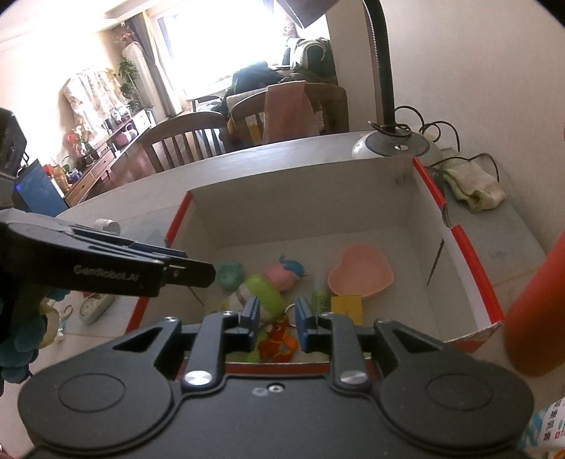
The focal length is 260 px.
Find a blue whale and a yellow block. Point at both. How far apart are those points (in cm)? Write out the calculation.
Blue whale: at (292, 268), depth ~ 28.7 cm
Yellow block: at (348, 307), depth ~ 23.4 cm
Difference across the image ~ 5.9 cm
Depth difference = 28.7 - 23.4 = 5.3 cm
Distance = sqrt(difference across the image**2 + depth difference**2) = sqrt(5.9**2 + 5.3**2) = 7.9 cm
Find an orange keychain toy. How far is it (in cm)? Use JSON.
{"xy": [277, 341], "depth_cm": 24.1}
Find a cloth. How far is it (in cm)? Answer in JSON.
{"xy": [473, 184], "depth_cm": 33.5}
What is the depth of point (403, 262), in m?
0.29
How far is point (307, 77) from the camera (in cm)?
154.8
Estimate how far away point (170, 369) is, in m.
0.07
